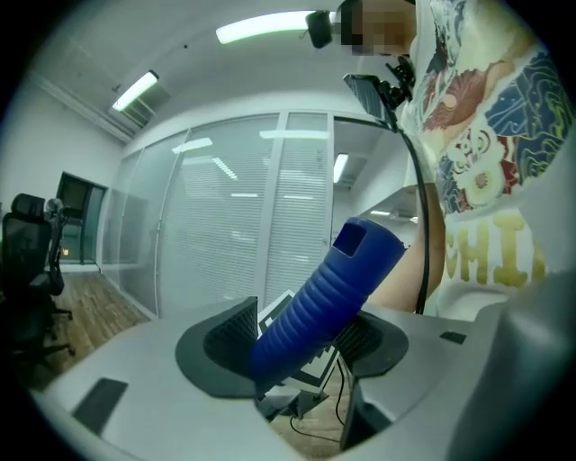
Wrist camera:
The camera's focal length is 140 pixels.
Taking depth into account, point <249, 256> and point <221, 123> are 154.5 cm apart.
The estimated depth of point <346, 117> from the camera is 108.5 cm.
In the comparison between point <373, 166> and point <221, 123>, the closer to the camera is point <221, 123>.
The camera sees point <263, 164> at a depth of 111.3 cm.
